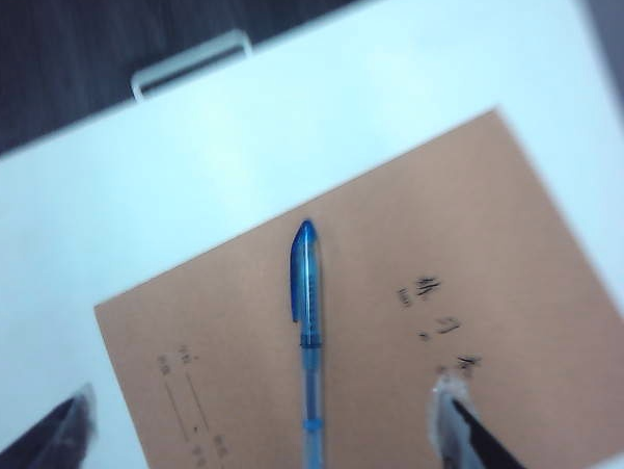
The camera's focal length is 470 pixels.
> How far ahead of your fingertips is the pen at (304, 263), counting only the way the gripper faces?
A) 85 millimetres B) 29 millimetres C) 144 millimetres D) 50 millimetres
C) 144 millimetres
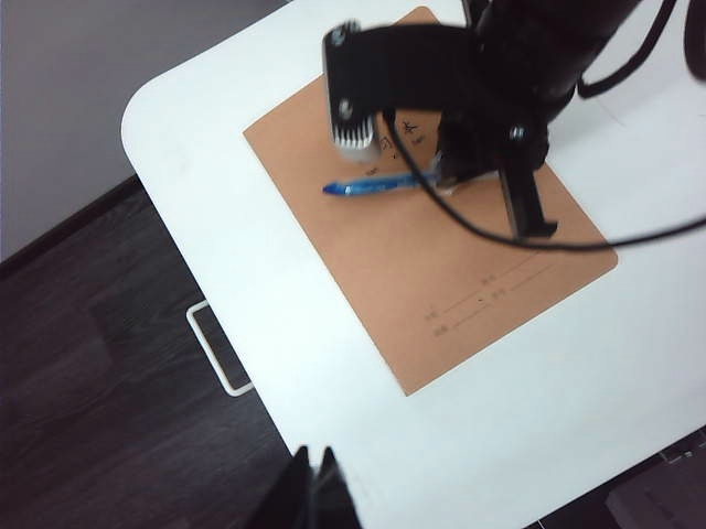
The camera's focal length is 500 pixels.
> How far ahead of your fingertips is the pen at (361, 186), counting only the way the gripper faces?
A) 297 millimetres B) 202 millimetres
A) 297 millimetres
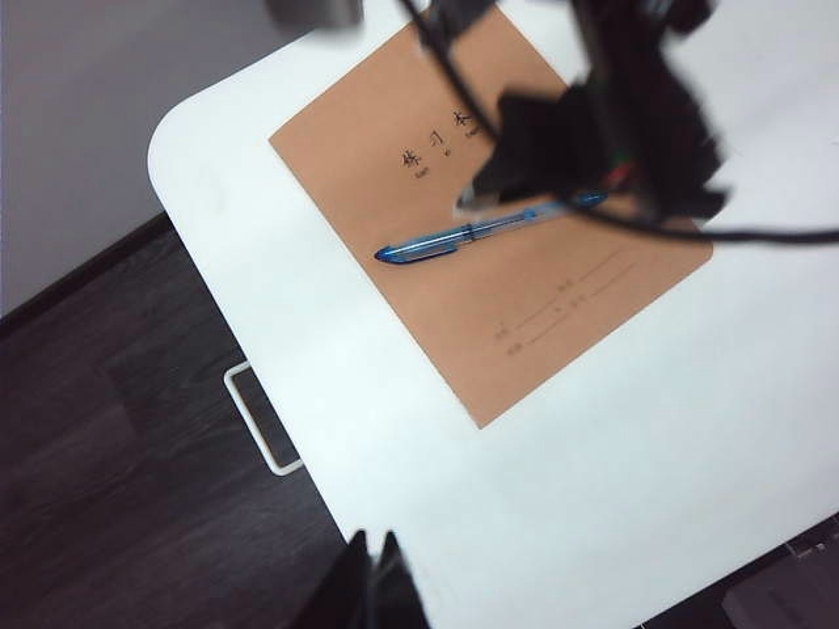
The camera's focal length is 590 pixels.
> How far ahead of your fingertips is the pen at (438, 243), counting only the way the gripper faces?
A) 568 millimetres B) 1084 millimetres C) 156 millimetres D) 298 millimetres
D) 298 millimetres
